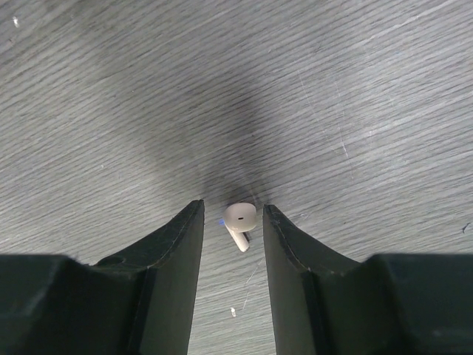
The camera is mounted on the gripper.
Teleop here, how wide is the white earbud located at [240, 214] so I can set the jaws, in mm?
15 mm or so.
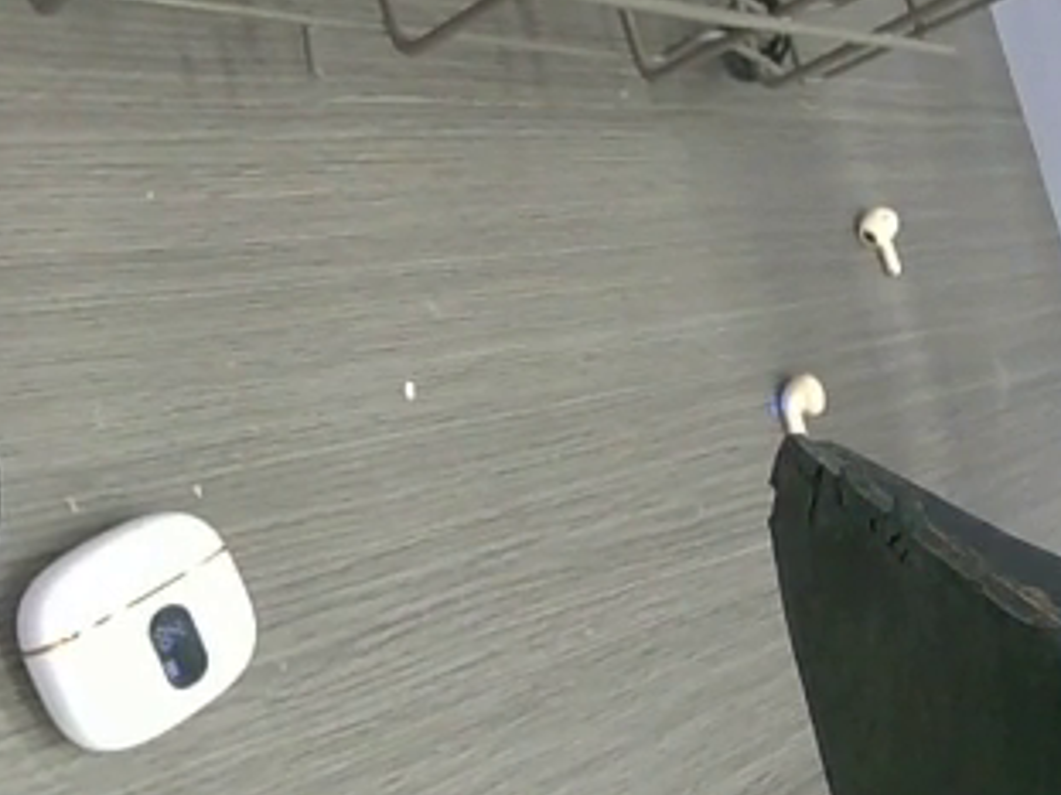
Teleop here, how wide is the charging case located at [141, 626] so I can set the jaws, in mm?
51 mm or so.
